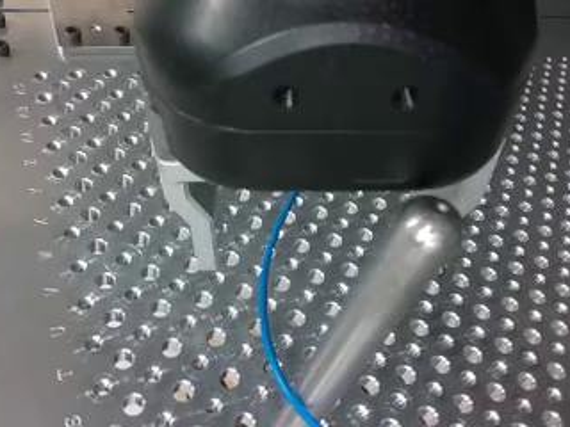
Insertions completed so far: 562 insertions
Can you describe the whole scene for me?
A black gripper body with light grey fingers hangs over a metal plate covered in rows of round holes. A smooth, round-ended metal rod and a thin blue cable are in front of it. Letters are marked along the left side of the plate.
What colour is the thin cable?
The thin cable is blue.
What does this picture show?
It shows a black robot gripper above a perforated metal plate, with a shiny metal rod and a thin blue cable in view.
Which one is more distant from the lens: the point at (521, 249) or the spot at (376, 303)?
the point at (521, 249)
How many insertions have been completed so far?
562 insertions
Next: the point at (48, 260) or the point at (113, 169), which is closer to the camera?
the point at (48, 260)
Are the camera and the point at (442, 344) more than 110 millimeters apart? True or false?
true
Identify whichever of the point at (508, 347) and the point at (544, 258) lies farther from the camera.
the point at (544, 258)
